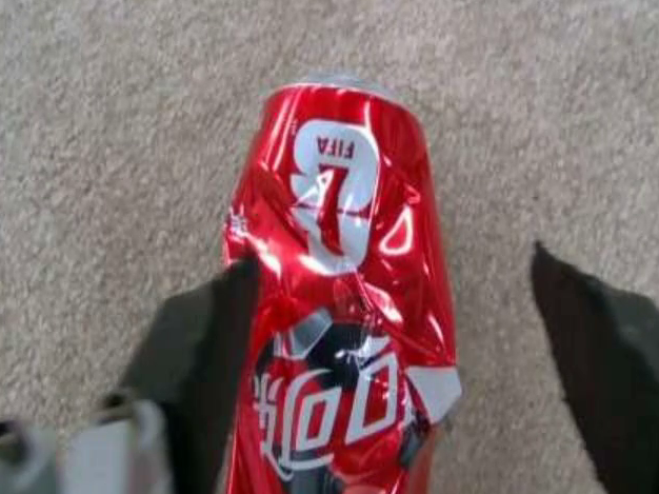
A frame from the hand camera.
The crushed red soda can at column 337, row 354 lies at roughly 13 centimeters from the camera.
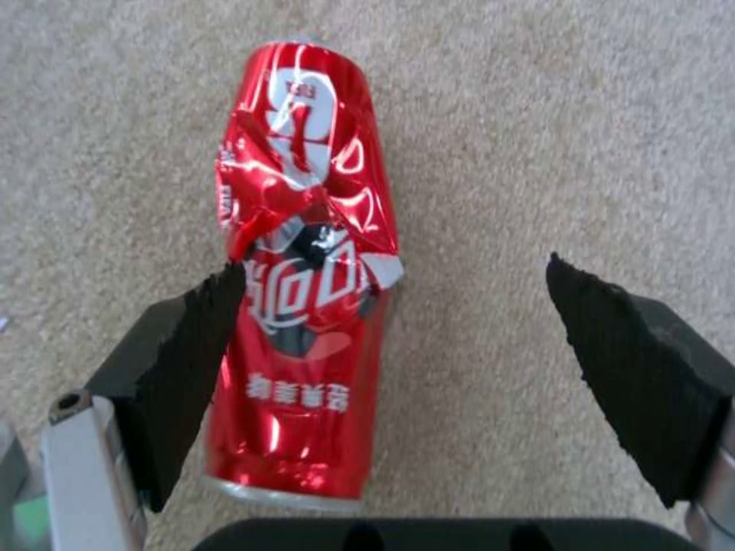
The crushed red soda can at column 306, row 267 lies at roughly 12 centimeters from the camera.
